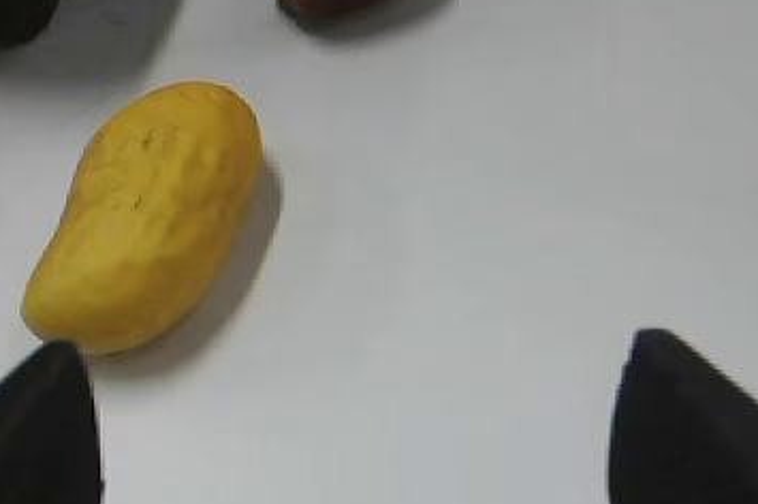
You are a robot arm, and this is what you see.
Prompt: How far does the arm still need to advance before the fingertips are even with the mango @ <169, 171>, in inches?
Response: ~9.4 in

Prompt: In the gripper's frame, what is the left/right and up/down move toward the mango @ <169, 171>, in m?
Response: 0.062 m to the left, 0.066 m down

